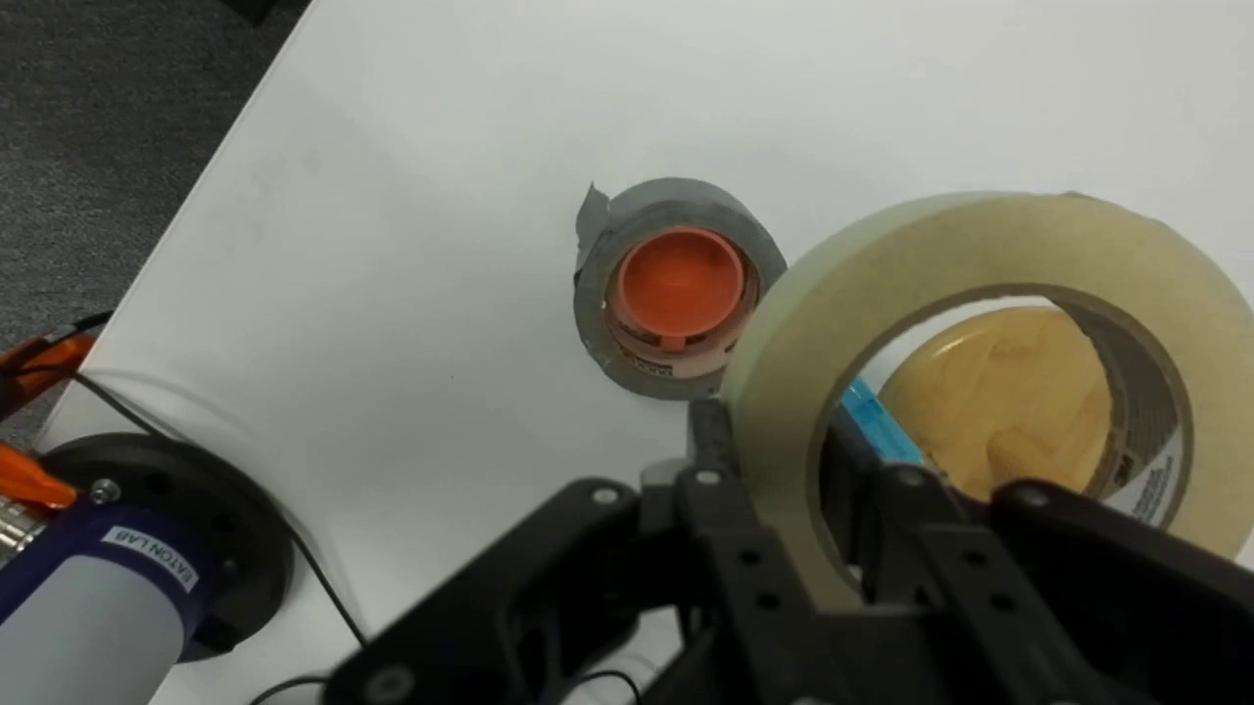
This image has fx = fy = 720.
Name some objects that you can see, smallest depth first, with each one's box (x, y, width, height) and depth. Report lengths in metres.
gray duct tape roll: [574, 178, 213, 222], 0.330 m
orange plastic cup: [616, 228, 130, 113], 0.359 m
yellow wooden object: [880, 307, 231, 192], 0.408 m

